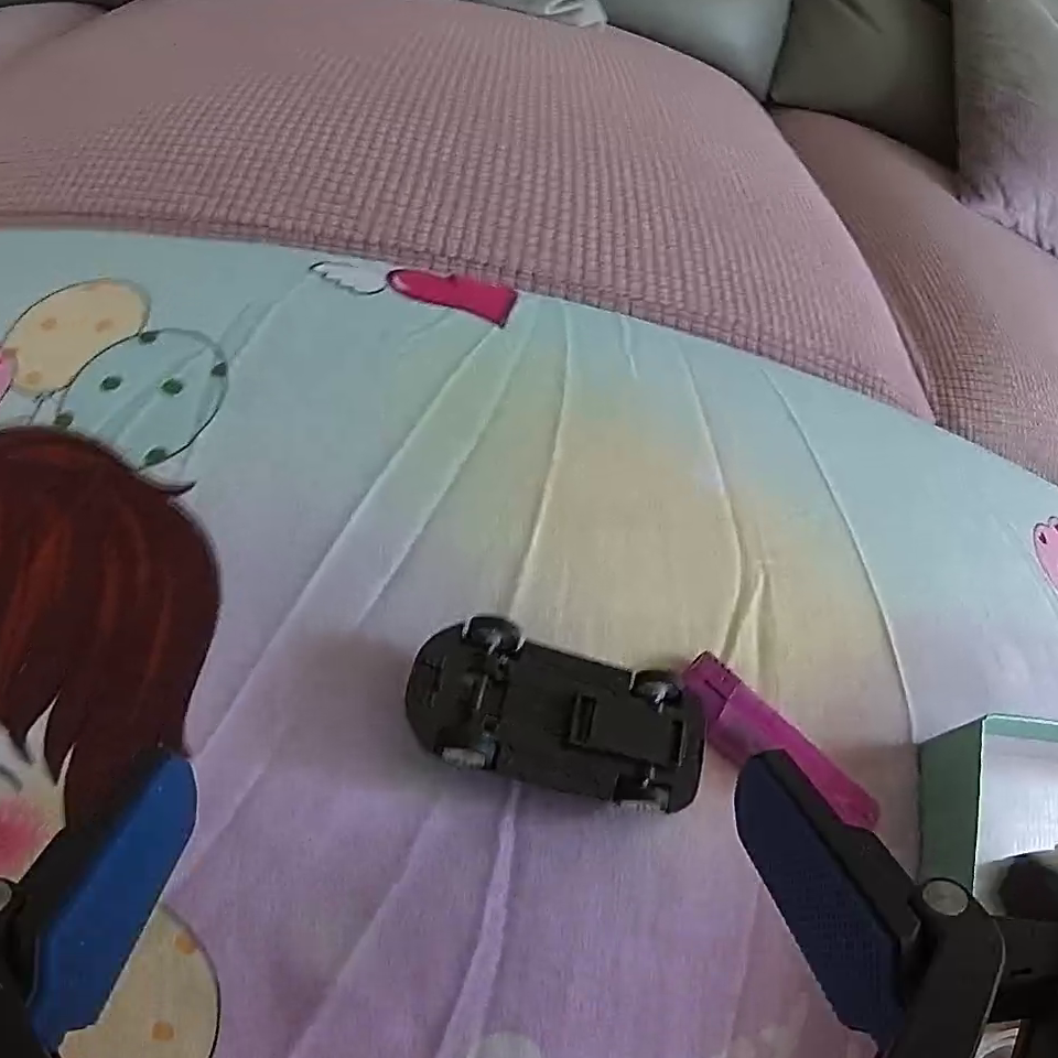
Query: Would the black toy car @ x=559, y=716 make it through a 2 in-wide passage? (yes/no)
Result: Yes.
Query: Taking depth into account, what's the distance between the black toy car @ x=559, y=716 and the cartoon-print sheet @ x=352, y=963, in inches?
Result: About 3.0 in.
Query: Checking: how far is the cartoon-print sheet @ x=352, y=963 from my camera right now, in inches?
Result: Depth: 5.5 in.
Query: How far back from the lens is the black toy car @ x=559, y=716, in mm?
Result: The camera is 154 mm from the black toy car @ x=559, y=716.
